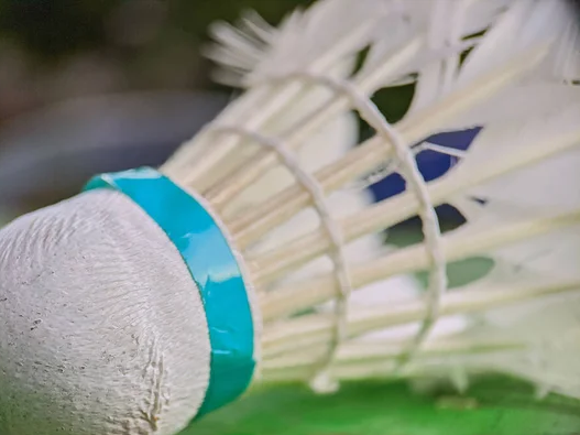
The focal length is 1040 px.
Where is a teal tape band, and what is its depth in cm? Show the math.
Pixel: (205, 274)
Edge pixels: (150, 169), (249, 382)
Size in the image = sqrt((249 - 150)**2 + (382 - 169)**2) = 235 px
Actual size ~ 2.4 cm
Depth = focal length * actual size / size in the image = 1040 * 2.4 / 235 = 10.6 cm
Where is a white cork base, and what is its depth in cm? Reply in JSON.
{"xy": [81, 333], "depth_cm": 10.0}
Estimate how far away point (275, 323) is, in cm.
11.6
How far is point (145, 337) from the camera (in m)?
0.101
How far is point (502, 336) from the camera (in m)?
0.133
